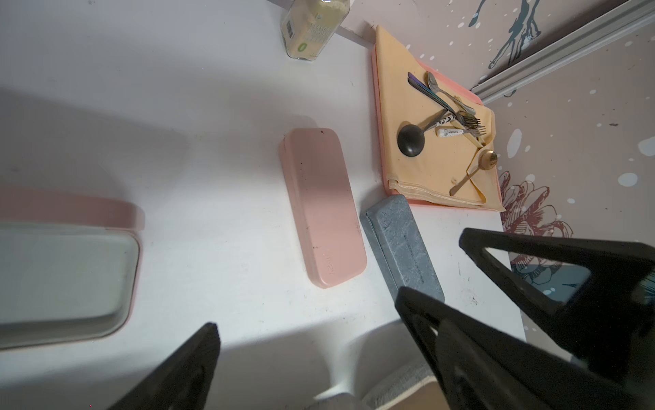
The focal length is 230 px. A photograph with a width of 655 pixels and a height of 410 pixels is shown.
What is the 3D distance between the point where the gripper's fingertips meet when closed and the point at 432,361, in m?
0.046

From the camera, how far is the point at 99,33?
19.2 centimetres

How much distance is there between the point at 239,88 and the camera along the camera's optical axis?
0.251 metres

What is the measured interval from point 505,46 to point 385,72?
372 millimetres

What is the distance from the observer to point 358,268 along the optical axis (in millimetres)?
258

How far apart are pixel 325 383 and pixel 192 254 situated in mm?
186

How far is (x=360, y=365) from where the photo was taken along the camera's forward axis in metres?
0.272

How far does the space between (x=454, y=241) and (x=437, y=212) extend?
0.066 meters

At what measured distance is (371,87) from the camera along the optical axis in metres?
0.373

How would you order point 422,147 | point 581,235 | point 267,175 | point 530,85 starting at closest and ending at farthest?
point 267,175
point 422,147
point 581,235
point 530,85

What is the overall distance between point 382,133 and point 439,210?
178 mm

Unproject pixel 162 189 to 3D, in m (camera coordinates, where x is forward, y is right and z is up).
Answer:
(0.197, -0.140, 0.009)

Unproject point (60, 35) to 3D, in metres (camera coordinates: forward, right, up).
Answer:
(0.179, -0.207, 0.120)

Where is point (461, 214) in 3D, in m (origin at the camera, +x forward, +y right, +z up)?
(0.454, 0.266, -0.026)

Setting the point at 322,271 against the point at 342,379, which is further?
the point at 342,379

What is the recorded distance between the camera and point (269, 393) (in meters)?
0.214

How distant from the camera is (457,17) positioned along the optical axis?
427 millimetres

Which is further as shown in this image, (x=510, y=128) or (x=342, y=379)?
(x=510, y=128)

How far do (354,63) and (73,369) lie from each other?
0.428m

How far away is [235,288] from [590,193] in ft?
2.210

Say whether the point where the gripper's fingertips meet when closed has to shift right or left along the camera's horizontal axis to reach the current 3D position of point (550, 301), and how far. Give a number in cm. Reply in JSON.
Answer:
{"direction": "right", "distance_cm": 10.8}

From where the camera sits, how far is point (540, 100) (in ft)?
1.743

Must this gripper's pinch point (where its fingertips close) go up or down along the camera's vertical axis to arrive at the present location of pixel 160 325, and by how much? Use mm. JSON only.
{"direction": "down", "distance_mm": 41}

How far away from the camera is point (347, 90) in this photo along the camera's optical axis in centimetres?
34.1

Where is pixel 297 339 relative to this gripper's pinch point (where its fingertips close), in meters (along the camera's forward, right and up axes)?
(0.141, -0.029, -0.083)

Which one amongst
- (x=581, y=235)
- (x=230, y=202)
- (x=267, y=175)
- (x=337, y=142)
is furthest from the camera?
(x=581, y=235)

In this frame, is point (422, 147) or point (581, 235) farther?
point (581, 235)
